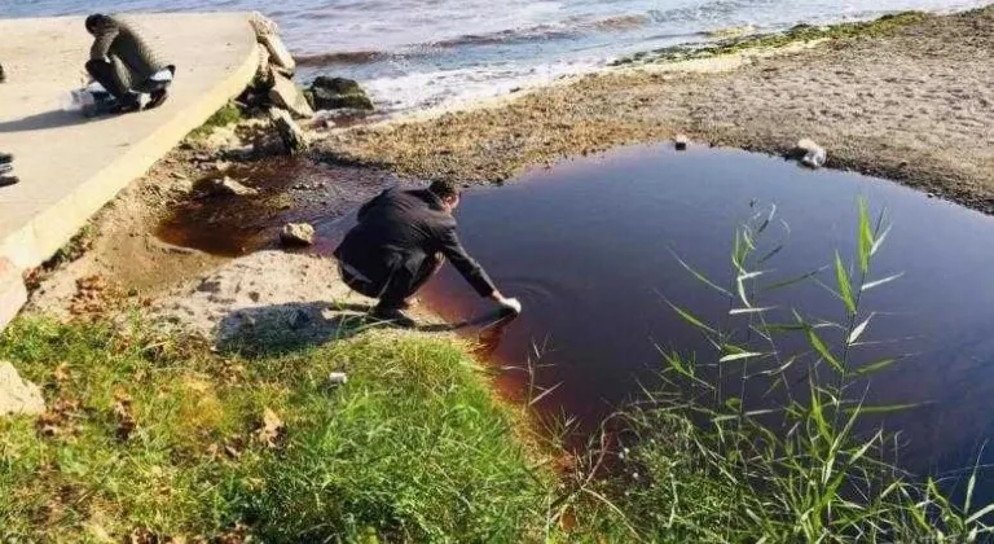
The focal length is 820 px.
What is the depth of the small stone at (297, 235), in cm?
818.0
